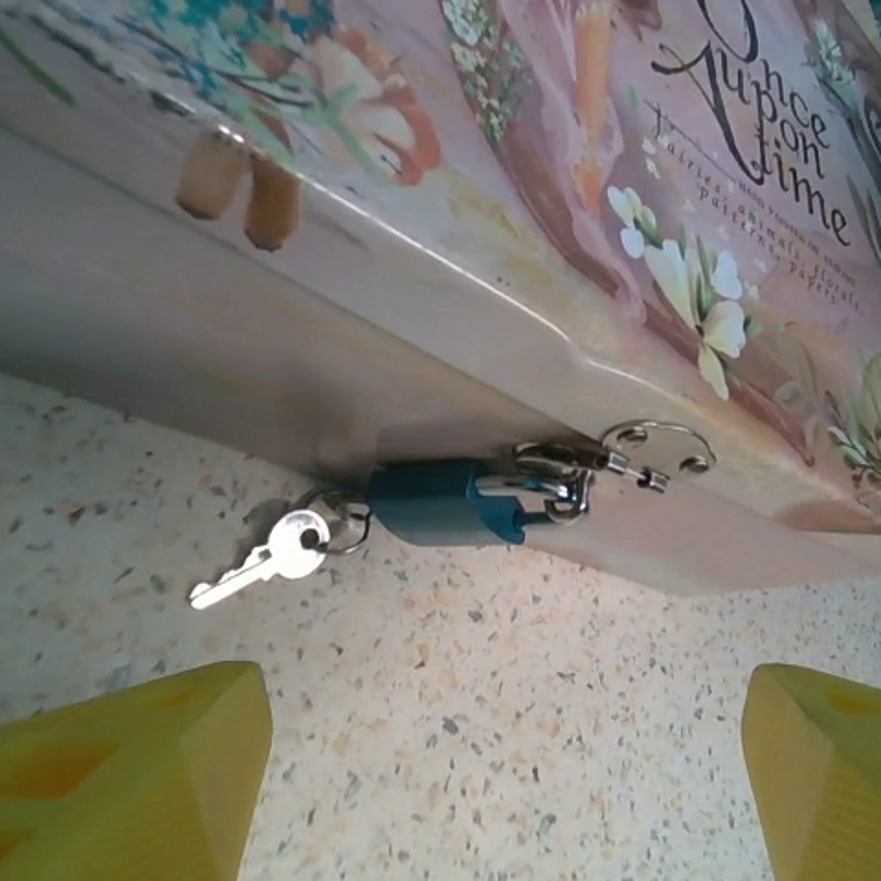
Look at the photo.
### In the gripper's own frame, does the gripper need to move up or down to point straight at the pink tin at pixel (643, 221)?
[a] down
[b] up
[b]

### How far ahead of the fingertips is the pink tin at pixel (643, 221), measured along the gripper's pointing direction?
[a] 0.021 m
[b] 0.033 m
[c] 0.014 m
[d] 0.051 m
[d]

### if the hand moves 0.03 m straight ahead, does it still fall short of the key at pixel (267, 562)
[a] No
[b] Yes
[b]

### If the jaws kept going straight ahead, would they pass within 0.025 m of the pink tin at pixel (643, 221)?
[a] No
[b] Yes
[a]

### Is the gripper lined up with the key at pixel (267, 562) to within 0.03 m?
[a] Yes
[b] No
[b]

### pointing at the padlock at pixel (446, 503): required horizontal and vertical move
left 0.011 m, then up 0.001 m

